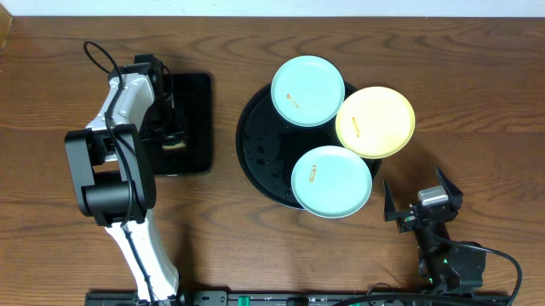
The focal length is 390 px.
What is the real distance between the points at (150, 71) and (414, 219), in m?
0.542
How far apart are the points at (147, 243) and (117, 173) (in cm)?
12.4
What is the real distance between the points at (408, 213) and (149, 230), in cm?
44.4
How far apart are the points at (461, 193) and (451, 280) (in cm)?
16.1
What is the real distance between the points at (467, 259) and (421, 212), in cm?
12.0
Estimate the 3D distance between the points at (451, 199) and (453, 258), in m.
0.145
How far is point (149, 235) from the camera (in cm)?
60.7
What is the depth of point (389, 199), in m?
0.721
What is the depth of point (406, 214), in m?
0.695
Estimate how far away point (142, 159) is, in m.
0.548
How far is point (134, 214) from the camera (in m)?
0.547
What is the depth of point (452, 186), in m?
0.702
